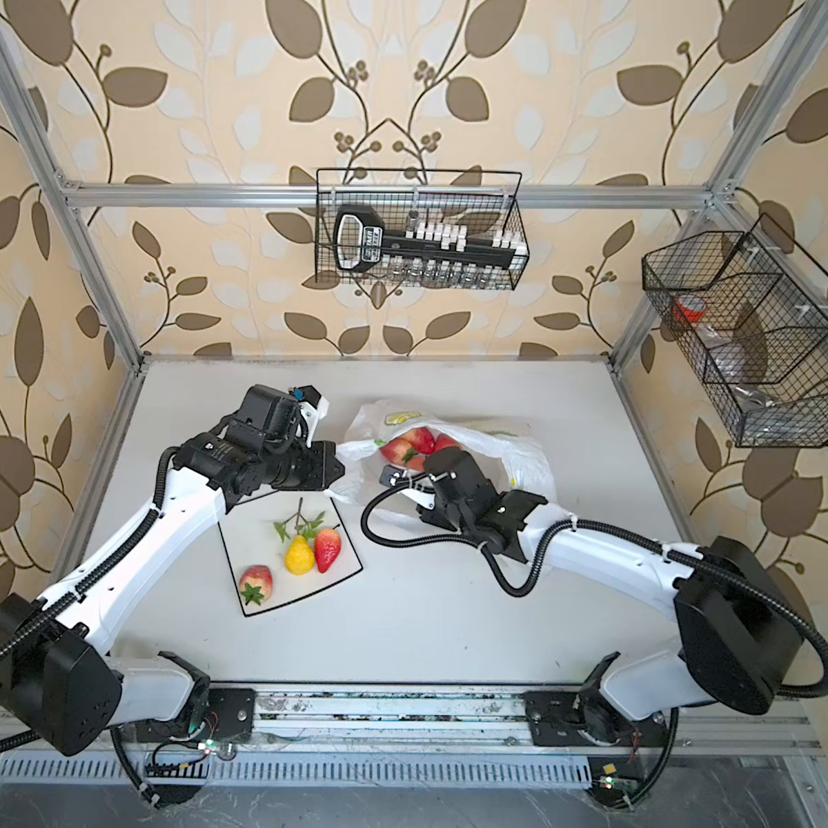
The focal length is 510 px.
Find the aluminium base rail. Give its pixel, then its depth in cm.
(299, 736), 74.0 cm
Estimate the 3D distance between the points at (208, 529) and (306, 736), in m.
0.417
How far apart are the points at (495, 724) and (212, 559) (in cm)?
52.3
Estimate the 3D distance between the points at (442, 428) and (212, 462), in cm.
36.1
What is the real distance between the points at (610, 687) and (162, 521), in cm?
57.9
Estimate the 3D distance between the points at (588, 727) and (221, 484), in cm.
63.0
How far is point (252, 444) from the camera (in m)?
0.595
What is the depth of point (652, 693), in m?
0.569
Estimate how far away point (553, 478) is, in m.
0.763
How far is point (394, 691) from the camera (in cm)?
78.3
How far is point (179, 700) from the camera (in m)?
0.626
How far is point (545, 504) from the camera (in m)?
0.613
